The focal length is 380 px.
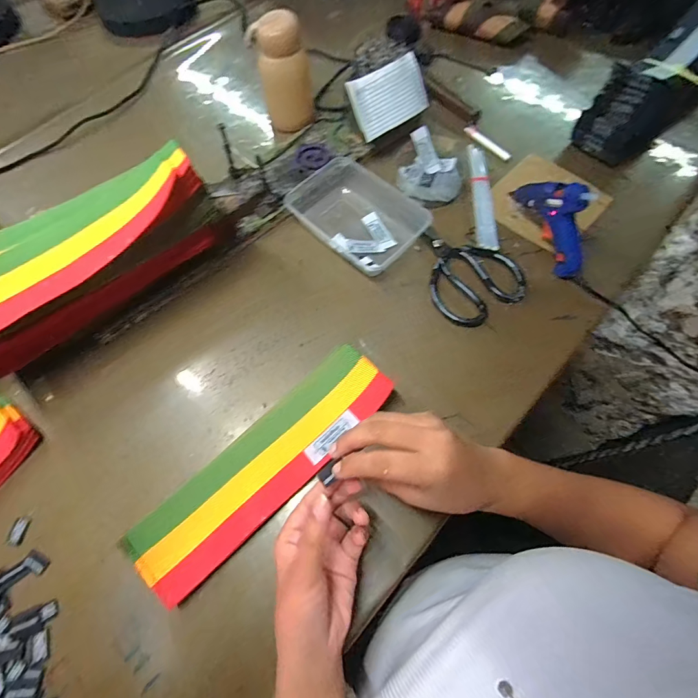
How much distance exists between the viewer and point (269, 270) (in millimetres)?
498

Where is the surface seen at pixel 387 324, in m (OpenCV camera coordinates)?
(0.046, -0.031, 0.469)

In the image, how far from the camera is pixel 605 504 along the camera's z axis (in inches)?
13.17

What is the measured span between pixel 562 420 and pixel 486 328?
511mm

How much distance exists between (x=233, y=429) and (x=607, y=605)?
13.22 inches

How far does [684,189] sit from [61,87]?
110.8cm

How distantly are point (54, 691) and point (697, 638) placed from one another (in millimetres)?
474

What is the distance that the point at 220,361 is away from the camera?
44.6cm

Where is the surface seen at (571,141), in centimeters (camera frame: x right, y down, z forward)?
(32.8, -30.9, 57.4)

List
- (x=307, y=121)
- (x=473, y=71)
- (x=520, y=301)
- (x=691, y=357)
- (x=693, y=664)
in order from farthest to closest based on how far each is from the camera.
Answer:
(x=473, y=71)
(x=307, y=121)
(x=691, y=357)
(x=520, y=301)
(x=693, y=664)

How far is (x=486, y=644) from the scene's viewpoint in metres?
0.231

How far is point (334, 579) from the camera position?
301 mm

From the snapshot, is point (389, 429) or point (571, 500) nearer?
point (389, 429)

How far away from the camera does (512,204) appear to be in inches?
20.91

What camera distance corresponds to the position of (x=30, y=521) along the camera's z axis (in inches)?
14.53

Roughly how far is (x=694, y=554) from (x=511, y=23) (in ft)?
2.502

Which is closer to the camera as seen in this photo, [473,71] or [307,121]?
[307,121]

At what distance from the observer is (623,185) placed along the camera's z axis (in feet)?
1.849

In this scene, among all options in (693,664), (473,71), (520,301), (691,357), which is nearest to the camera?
(693,664)

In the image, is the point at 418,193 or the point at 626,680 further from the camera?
the point at 418,193

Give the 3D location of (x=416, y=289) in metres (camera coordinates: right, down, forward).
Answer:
(0.085, -0.076, 0.483)

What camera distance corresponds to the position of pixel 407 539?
0.382 metres

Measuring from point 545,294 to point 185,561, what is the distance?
488 mm
